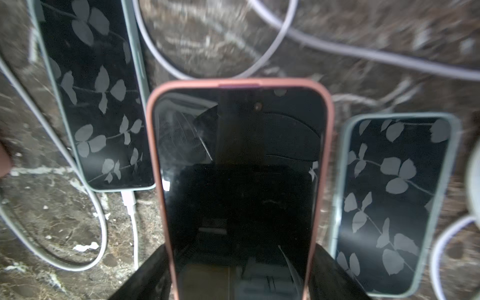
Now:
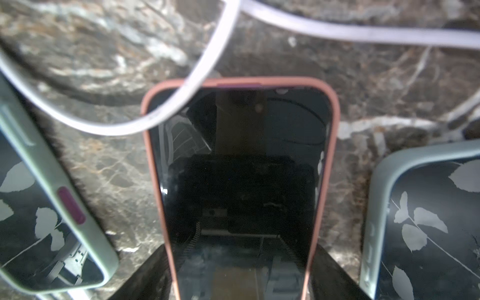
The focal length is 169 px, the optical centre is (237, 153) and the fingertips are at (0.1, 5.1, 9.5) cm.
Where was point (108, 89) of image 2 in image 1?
[195, 54]
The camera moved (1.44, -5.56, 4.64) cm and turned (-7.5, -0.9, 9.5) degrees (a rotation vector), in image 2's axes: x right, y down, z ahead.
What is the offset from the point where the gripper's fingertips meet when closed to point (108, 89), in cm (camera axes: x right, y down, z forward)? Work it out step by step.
Same point in image 1: (195, 54)
Lens distortion: small
Without the rotation = (195, 54) rotated by (7.5, 0.9, -9.5) degrees = (175, 31)
Disparity in x = 175 - 108 = 67 px
Pixels from centre = 175 - 237 = -62 px
Depth = (focal length × move right - pixels from centre × move ahead) / disparity = (169 × 1.44 - (-62) × 4.64) / 67 = (243.36 - (-287.68)) / 67 = 531.04 / 67 = 7.9 cm
Right of the camera ≈ -6.1 cm
Down from the camera ≈ -2.8 cm
From the fingertips = (right, down, depth) - fingertips = (-6.1, -2.8, 7.9) - (0.1, 5.1, 9.5) = (-6.2, -7.9, -1.6) cm
If I closed now, would that point be between the fingertips? no
